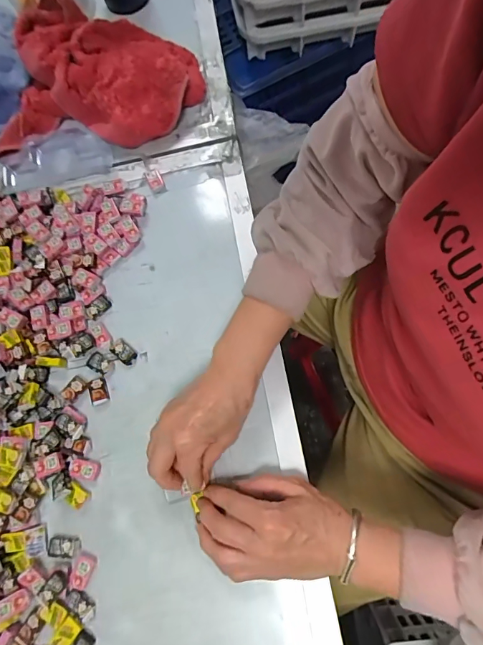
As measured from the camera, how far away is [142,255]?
1.518ft

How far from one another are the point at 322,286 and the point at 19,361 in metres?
0.321

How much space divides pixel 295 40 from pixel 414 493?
0.789m

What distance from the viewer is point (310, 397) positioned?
100.6cm

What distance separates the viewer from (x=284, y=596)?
37.2cm

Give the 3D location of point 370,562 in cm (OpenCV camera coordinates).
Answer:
(10.3, 19.1, 31.5)

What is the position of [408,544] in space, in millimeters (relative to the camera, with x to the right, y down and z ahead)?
(132, 176, 313)

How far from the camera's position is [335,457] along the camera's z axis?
1.623 feet

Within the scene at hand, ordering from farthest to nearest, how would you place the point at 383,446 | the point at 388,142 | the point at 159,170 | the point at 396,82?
the point at 159,170, the point at 383,446, the point at 388,142, the point at 396,82

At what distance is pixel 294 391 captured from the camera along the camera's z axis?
1004mm

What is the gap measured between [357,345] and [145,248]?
26.1cm

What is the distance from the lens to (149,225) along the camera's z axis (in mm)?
471

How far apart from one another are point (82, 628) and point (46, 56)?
605 mm

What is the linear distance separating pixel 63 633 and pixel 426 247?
44.4 cm

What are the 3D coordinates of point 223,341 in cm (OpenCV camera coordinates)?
(-1.6, 1.8, 36.7)

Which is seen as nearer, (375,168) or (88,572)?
(375,168)

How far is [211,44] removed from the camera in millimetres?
525

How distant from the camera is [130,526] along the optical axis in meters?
0.391

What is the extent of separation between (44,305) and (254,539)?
1.060ft

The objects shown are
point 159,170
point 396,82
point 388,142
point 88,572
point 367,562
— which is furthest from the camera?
point 159,170

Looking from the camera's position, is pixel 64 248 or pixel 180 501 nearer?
pixel 180 501

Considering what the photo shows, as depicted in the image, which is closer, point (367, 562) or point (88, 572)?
point (367, 562)

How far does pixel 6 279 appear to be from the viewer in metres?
0.447
